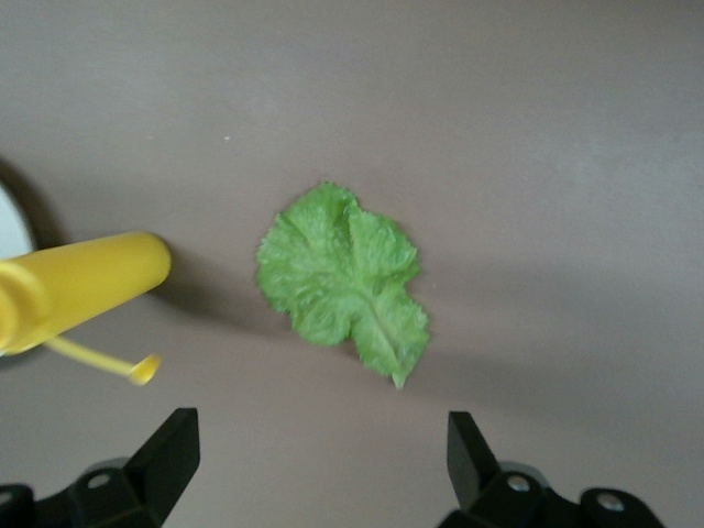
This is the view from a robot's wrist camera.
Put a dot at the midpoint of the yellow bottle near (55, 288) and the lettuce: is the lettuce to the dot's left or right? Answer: Right.
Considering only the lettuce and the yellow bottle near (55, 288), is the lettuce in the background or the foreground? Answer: The background.
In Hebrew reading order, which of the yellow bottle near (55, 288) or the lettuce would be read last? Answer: The yellow bottle.
